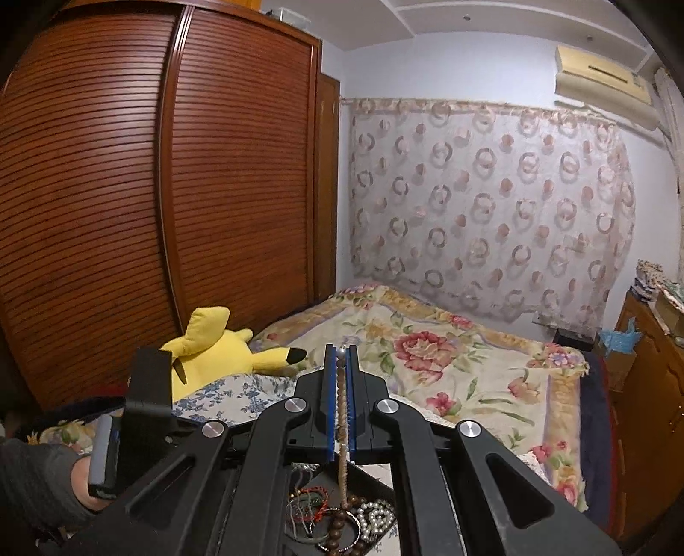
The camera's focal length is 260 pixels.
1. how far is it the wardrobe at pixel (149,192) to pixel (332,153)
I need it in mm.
1623
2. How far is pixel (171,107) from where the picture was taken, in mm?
556
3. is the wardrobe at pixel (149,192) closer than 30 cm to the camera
No.
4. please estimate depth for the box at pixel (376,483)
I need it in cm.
23.7
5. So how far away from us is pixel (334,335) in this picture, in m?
1.065
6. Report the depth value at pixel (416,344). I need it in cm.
106.7
